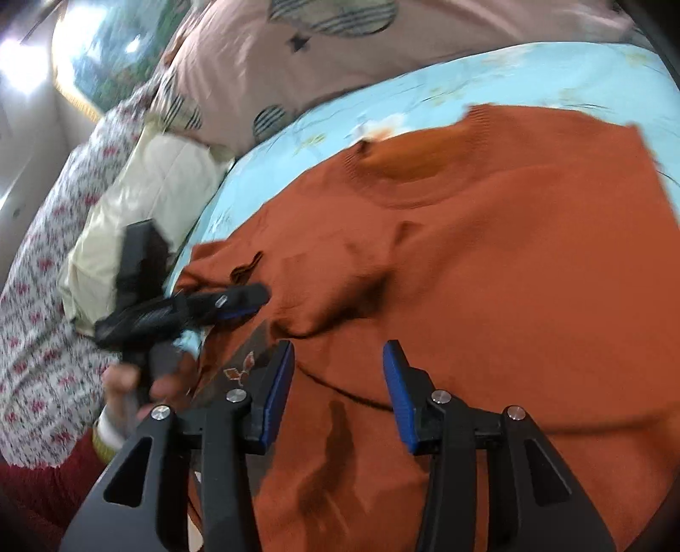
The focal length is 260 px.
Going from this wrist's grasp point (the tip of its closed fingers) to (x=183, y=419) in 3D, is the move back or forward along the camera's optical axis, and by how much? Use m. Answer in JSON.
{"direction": "back", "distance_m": 0.060}

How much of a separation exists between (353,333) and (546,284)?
0.13 meters

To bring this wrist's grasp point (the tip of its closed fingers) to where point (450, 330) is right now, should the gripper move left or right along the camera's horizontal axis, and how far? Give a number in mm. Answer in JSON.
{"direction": "right", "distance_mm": 65}

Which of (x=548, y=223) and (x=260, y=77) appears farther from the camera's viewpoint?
(x=260, y=77)

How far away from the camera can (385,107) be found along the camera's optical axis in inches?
11.90

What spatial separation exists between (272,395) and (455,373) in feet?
0.32

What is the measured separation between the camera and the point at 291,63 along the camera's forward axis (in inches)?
13.24

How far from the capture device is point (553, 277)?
110 mm

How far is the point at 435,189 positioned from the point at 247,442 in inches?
8.93

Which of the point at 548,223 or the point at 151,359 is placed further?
the point at 151,359

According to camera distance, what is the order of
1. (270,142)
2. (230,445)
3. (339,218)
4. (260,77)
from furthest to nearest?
(270,142) > (260,77) > (339,218) > (230,445)

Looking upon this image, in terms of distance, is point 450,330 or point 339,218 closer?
point 450,330

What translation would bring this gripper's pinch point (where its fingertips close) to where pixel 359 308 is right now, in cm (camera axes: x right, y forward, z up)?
(1.5, 5.9, 1.7)

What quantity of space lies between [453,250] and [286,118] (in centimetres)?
47.8

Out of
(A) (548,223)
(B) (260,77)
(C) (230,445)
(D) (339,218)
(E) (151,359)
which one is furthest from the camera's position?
(B) (260,77)

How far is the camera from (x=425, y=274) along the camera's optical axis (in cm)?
17.1

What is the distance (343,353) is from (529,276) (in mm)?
127

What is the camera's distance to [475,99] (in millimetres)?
214

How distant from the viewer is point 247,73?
363 mm

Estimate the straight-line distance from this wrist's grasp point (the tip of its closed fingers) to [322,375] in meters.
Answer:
0.05

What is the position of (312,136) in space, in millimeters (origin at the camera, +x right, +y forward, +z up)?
(-42, 393, 243)

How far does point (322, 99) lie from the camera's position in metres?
0.40

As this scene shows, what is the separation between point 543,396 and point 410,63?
0.44 meters

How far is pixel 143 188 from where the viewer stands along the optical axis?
19.02 inches

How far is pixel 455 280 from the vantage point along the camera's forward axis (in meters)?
0.15

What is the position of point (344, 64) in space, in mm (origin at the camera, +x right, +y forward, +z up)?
(12, 324, 357)

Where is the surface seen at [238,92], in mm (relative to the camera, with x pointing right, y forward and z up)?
(-205, 410, 390)
